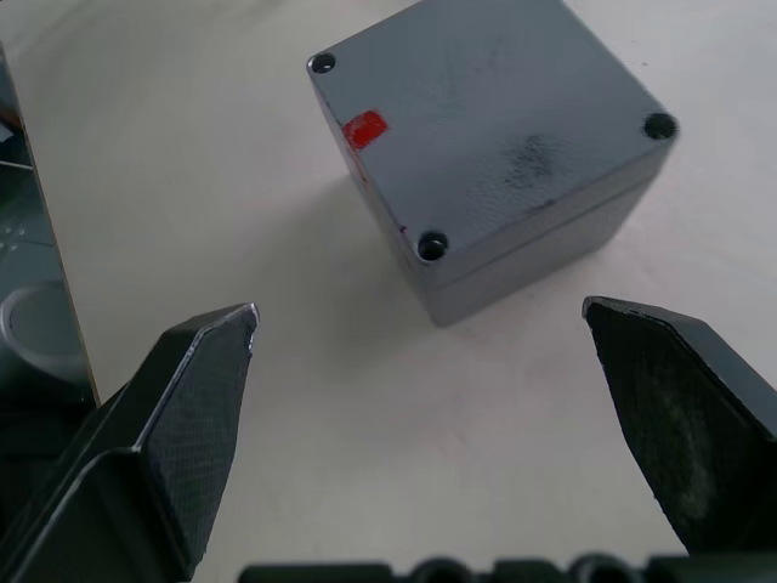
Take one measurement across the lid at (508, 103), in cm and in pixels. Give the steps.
Physical span ≈ 6.6 cm
Edges: (365, 178), (607, 52)
Apparent span = √((607 - 365)² + (178 - 52)²) = 273 px
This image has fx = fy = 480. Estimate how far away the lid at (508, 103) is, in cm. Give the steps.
Distance = focal length × physical span / apparent span = 480 × 6.6 / 273 = 11.6 cm
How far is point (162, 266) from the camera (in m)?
0.19
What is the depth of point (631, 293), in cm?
14.8
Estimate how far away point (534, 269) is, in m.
0.14
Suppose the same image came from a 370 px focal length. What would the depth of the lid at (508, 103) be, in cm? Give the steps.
Distance = focal length × physical span / apparent span = 370 × 6.6 / 273 = 8.9 cm
